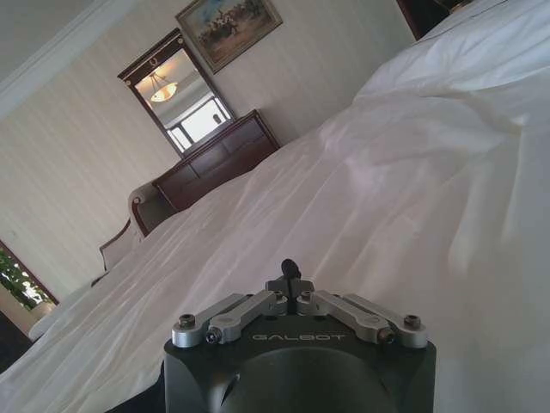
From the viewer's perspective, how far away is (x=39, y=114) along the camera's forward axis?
3374 mm

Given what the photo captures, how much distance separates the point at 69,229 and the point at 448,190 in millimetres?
4196

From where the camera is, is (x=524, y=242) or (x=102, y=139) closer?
(x=524, y=242)

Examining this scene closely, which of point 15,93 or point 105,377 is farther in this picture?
point 15,93

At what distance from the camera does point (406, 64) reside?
89.6 cm

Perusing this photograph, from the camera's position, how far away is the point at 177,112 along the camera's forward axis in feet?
10.86

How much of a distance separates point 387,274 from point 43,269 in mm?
4585

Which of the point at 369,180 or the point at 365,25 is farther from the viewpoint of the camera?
the point at 365,25

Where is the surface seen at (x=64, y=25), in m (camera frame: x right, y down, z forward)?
(-1.870, -1.658, 3.010)

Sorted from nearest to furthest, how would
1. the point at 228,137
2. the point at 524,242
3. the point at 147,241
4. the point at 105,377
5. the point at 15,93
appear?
the point at 524,242 → the point at 105,377 → the point at 147,241 → the point at 228,137 → the point at 15,93

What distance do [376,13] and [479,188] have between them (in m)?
3.35

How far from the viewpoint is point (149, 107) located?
3296 millimetres

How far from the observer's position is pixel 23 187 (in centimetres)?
360.1

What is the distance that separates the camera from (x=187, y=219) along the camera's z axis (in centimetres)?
113.5

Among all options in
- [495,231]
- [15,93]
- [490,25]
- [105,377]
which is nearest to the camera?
[495,231]

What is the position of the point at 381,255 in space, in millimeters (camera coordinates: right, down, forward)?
(93, 39, 283)

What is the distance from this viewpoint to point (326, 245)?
37.7 cm

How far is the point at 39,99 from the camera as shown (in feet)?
10.93

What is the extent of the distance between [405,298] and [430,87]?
65.2 cm

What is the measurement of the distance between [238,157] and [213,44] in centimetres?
113.0

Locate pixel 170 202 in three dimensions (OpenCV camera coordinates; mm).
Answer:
(-931, -60, 3113)

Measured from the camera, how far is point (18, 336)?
4.19 m

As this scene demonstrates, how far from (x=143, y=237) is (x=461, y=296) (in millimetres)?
2973
